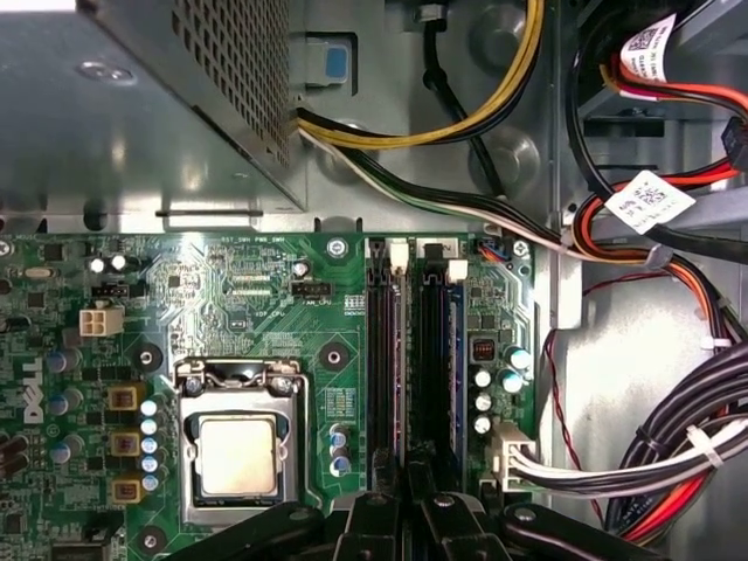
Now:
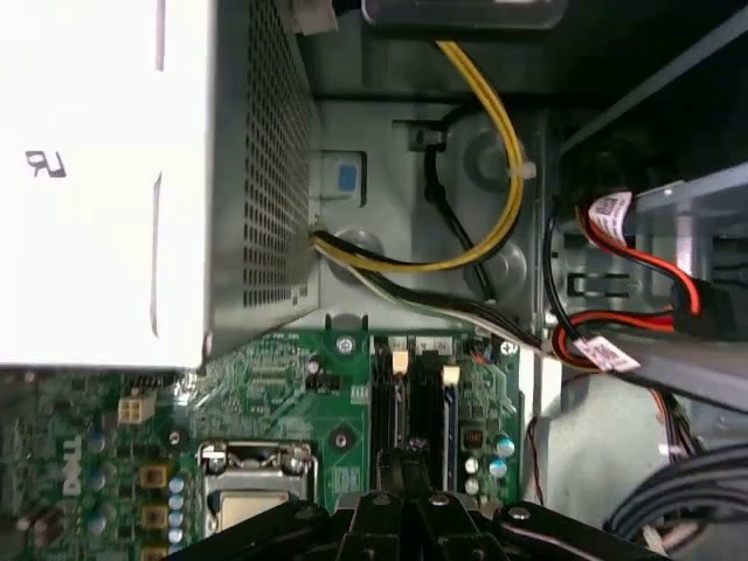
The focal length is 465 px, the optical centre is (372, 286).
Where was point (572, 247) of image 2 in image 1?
[593, 135]
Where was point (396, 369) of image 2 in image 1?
[395, 266]
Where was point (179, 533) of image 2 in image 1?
[153, 462]
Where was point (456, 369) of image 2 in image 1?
[464, 264]
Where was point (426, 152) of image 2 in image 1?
[424, 32]
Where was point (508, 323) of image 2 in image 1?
[522, 216]
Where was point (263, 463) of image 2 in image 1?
[246, 382]
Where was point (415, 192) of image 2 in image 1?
[413, 78]
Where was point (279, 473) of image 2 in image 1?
[265, 394]
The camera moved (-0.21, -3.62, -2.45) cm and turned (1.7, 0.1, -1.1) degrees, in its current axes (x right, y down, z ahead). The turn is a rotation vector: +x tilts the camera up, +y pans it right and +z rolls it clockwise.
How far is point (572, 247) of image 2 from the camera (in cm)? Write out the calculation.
In image 1: (593, 135)
Lens distortion: small
Corrected for the turn = (593, 135) rotated by (-1.7, -0.1, 1.1) degrees = (593, 154)
Shift in y = 154 − 247 = -93 px
Pixels from centre = 154 − 286 = -132 px
Depth = (focal length × move down − pixels from centre × move ahead) ÷ shift = (465 × (-3.62) − (-132) × (-2.45)) ÷ (-93) = (-1683.3 − 323.4) ÷ (-93) = -2006.7 ÷ (-93) = 21.6 cm
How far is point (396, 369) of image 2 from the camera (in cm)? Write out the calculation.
In image 1: (395, 266)
Lens distortion: small
Corrected for the turn = (395, 266) rotated by (-1.7, -0.1, 1.1) degrees = (394, 280)
Shift in y = 280 − 369 = -89 px
Pixels from centre = 280 − 286 = -6 px
Depth = (focal length × move down − pixels from centre × move ahead) ÷ shift = (465 × (-3.62) − (-6) × (-2.45)) ÷ (-89) = (-1683.3 − 14.7) ÷ (-89) = -1698 ÷ (-89) = 19.1 cm
